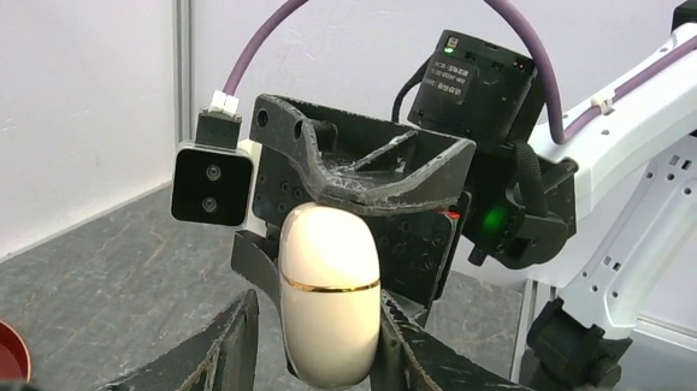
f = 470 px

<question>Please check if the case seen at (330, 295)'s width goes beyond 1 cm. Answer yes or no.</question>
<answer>Yes.</answer>
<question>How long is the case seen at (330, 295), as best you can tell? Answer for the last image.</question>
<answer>About 4.5 cm.</answer>
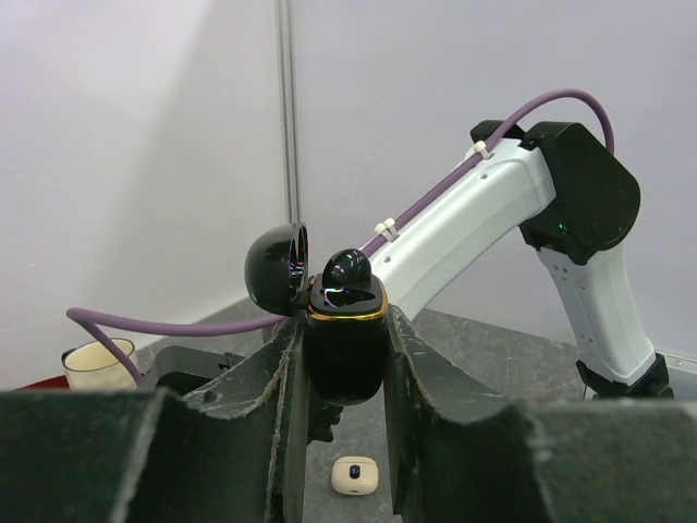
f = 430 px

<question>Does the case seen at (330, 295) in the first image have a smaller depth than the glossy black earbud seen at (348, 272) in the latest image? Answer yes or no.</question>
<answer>Yes.</answer>
